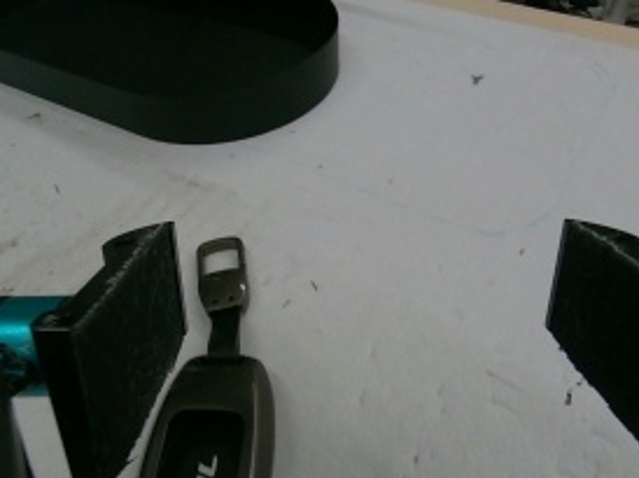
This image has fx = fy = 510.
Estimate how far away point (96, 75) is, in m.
0.335
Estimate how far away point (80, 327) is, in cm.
7.3
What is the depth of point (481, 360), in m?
0.188
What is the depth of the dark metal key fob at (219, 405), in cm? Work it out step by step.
True span: about 3.5 cm
Edge pixels: (168, 396), (271, 416)
Apparent span = sqrt((271 - 168)^2 + (416 - 396)^2) = 105 px
Depth = focal length * true span / apparent span = 510 * 3.5 / 105 = 17.0 cm
